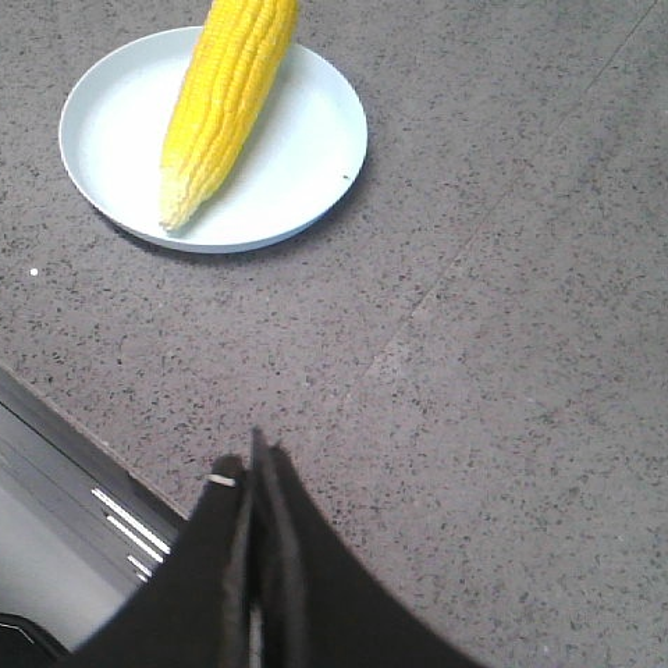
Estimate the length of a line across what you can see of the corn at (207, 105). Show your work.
Physical size ≈ 4.4 cm
Endpoints: (180, 95), (253, 123)
Apparent size = √((253 - 180)² + (123 - 95)²) = 78 px
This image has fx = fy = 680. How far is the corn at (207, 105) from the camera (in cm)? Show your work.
Depth = focal length × physical size / apparent size = 680 × 4.4 / 78 = 38.4 cm
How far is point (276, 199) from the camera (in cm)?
40.3
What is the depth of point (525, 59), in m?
0.48
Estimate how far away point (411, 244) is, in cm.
39.4
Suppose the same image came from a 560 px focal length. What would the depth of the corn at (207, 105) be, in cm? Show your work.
Depth = focal length × physical size / apparent size = 560 × 4.4 / 78 = 31.6 cm
